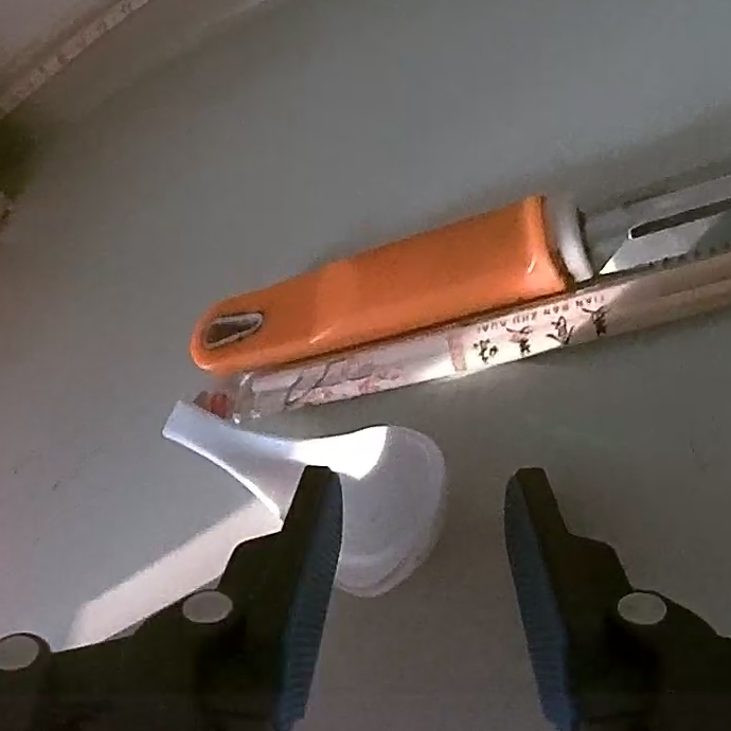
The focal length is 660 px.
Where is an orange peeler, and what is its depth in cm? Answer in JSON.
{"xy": [538, 248], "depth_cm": 14.6}
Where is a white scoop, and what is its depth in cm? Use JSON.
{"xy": [391, 473], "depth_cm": 14.3}
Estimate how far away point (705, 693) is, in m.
0.06
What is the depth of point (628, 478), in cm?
12.4
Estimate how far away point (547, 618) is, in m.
0.08
